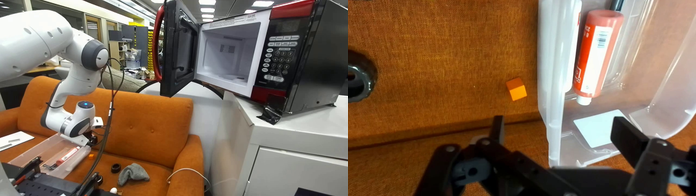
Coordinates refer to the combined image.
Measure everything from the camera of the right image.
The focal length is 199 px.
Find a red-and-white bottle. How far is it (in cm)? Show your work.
Pixel: (596, 57)
Opposite edges: (579, 52), (609, 60)
Size in the image = sqrt((609 - 579)^2 + (60 - 52)^2) = 31 px
Real size ≈ 4.7 cm
Distance = focal length * real size / size in the image = 199 * 4.7 / 31 = 30.2 cm
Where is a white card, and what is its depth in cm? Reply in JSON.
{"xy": [598, 129], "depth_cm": 37.3}
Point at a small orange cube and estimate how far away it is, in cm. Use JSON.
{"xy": [517, 90], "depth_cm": 34.6}
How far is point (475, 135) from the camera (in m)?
0.37
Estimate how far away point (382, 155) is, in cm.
30.7
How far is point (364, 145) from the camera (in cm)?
32.1
